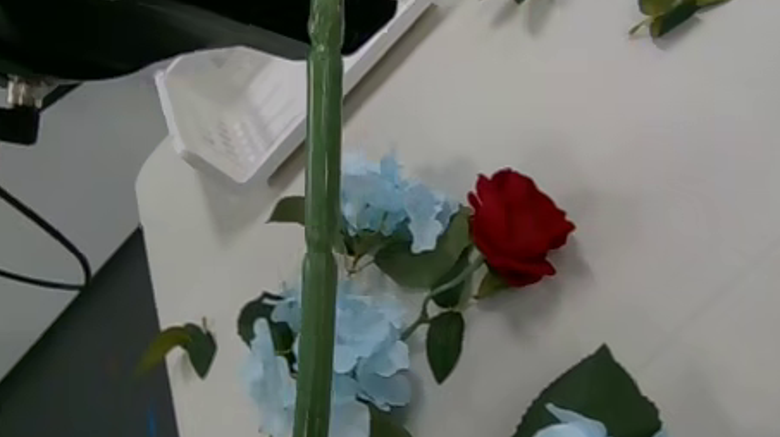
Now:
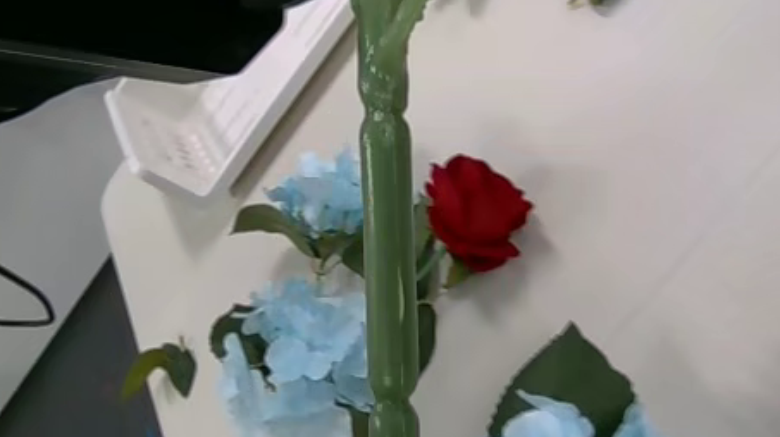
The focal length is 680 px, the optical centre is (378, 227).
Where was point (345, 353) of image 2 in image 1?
[372, 350]
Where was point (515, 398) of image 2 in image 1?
[544, 411]
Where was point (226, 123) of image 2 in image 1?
[271, 116]
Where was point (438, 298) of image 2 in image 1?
[467, 307]
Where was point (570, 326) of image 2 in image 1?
[603, 348]
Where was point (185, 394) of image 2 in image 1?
[202, 375]
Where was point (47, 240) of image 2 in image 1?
[72, 211]
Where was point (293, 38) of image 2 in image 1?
hidden
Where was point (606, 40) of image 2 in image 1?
[663, 73]
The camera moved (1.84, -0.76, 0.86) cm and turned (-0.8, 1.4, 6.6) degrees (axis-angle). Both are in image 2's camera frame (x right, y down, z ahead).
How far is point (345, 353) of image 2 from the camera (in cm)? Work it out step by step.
In image 1: (372, 350)
Lens distortion: small
Corrected for the turn = (372, 350) rotated by (0.8, -1.4, -6.6) degrees = (369, 341)
Shift in x = 369 - 345 = 24 px
Pixels from centre = 369 - 378 = -9 px
Depth = (focal length * move right - pixels from centre * move ahead) / shift = (680 * 1.84 - (-9) * 0.86) / 24 = (1251.2 - (-7.74)) / 24 = 1258.94 / 24 = 52.5 cm
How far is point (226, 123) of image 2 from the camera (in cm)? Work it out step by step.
In image 1: (271, 116)
Lens distortion: small
Corrected for the turn = (271, 116) rotated by (0.8, -1.4, -6.6) degrees = (241, 120)
Shift in x = 241 - 226 = 15 px
Pixels from centre = 241 - 378 = -137 px
Depth = (focal length * move right - pixels from centre * move ahead) / shift = (680 * 1.84 - (-137) * 0.86) / 15 = (1251.2 - (-117.82)) / 15 = 1369.02 / 15 = 91.3 cm
